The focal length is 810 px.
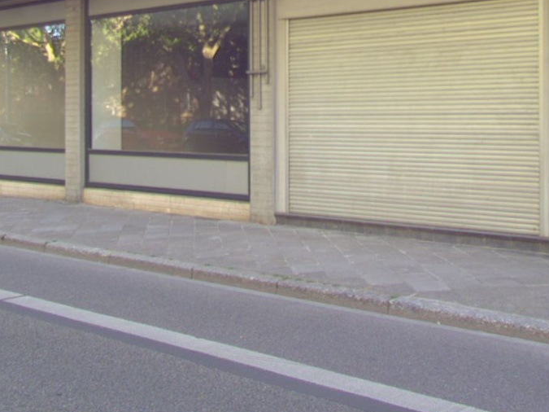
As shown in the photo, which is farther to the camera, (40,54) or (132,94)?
(132,94)

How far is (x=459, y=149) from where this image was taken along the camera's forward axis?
8913 millimetres

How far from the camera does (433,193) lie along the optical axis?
9163 mm

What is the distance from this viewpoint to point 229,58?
70.5ft

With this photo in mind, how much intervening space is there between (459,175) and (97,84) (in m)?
6.57

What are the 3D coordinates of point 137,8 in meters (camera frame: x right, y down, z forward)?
(-2.09, -2.89, 11.96)

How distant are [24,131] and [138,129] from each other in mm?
3160

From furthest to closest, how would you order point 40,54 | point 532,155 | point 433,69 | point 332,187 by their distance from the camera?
point 40,54
point 332,187
point 433,69
point 532,155

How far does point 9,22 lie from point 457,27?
8718 mm

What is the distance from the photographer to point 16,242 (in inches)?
398

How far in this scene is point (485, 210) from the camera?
28.9 ft

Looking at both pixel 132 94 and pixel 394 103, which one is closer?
pixel 394 103

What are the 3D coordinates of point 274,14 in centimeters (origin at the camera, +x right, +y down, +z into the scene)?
(0, -239, 1025)

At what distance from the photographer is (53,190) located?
13537 millimetres

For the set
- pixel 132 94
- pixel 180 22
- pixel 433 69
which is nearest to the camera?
pixel 433 69

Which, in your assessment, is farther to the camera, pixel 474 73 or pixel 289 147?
pixel 289 147

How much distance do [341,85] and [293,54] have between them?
0.84m

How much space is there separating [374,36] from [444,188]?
1.90 m

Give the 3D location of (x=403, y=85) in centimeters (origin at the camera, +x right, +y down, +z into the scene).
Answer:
(148, -134, 926)

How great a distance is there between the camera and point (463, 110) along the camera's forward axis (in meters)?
8.86

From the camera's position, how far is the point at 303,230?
33.3 ft

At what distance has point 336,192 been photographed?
9981 mm

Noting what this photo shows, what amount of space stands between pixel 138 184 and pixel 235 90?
32.3 ft
